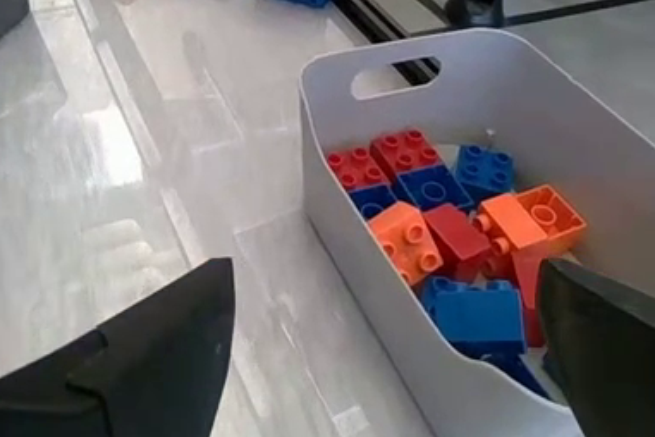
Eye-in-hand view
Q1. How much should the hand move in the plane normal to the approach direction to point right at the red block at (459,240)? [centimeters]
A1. Right by 5 cm, then down by 6 cm.

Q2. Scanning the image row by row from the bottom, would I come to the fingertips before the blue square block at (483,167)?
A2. Yes.

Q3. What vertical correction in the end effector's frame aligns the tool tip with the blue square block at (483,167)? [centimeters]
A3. Down by 4 cm.

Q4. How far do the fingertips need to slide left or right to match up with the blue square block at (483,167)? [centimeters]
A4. Right by 8 cm.

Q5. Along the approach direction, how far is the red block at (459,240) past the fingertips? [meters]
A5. Roughly 0.14 m.

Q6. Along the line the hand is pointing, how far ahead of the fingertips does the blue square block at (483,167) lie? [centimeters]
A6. Roughly 21 cm.

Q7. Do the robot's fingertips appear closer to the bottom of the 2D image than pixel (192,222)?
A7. Yes.

